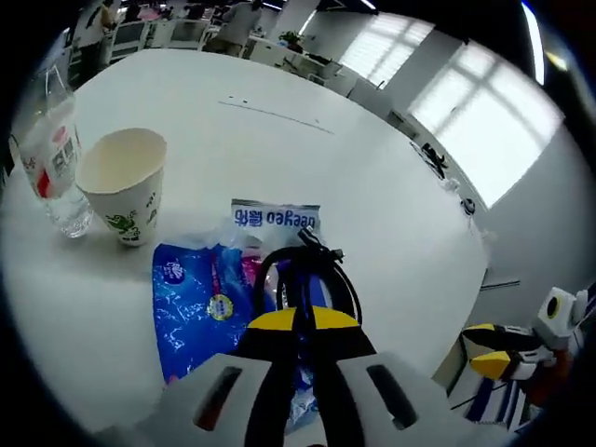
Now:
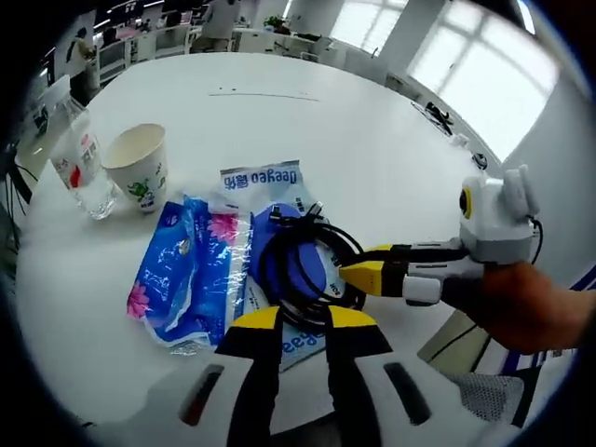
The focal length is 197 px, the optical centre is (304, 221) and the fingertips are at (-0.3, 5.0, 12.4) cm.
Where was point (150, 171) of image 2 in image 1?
[139, 203]
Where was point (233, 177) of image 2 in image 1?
[246, 211]
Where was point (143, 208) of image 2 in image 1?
[126, 241]
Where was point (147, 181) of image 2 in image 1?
[134, 214]
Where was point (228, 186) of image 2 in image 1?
[239, 221]
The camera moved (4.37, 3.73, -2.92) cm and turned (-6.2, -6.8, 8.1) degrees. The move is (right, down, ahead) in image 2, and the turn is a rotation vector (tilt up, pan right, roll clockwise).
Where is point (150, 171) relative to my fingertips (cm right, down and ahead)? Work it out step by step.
Same point in image 1: (139, 203)
Lens distortion: too large to triangulate
Estimated depth ~ 13.4 cm
Right of the camera ~ -14.0 cm
Down from the camera ~ -4.5 cm
Offset = (right, down, depth) - fingertips = (-14.0, -4.5, 13.4) - (-0.3, 5.0, 12.4) = (-13.7, -9.5, 1.0) cm
Between the fingers? no
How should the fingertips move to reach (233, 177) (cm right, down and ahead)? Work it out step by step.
Same point in image 1: (246, 211)
Lens distortion: too large to triangulate
Estimated depth ~ 21.4 cm
Right of the camera ~ -8.2 cm
Down from the camera ~ -5.1 cm
Offset = (right, down, depth) - fingertips = (-8.2, -5.1, 21.4) - (-0.3, 5.0, 12.4) = (-7.9, -10.1, 9.0) cm
Between the fingers? no
